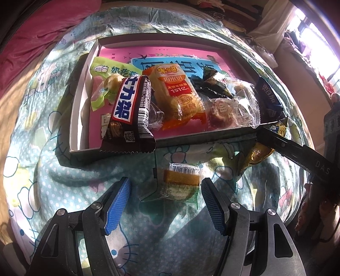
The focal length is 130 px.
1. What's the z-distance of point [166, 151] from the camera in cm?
about 12.5 cm
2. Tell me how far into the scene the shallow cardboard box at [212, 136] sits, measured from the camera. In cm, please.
about 12.4 cm
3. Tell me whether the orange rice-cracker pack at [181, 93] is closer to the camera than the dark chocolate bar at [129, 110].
no
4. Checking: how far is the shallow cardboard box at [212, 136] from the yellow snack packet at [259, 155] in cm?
about 7.0 cm
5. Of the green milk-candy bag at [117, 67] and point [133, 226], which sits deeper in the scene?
the green milk-candy bag at [117, 67]
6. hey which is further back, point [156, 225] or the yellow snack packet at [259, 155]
the yellow snack packet at [259, 155]
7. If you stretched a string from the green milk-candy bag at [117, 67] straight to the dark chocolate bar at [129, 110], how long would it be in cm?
about 9.8 cm
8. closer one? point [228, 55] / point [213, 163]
point [213, 163]
